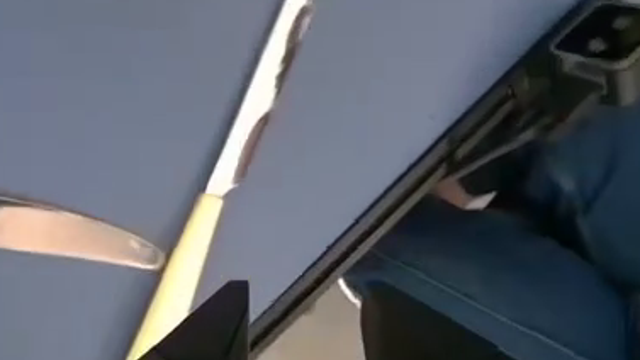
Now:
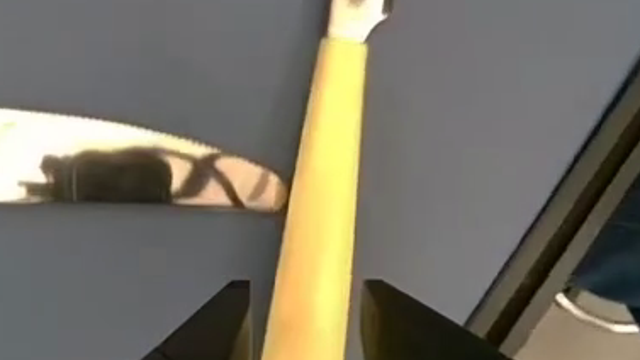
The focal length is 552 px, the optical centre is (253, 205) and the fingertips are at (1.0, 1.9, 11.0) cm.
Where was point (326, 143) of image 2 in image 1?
[190, 249]
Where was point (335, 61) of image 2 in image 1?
[205, 205]
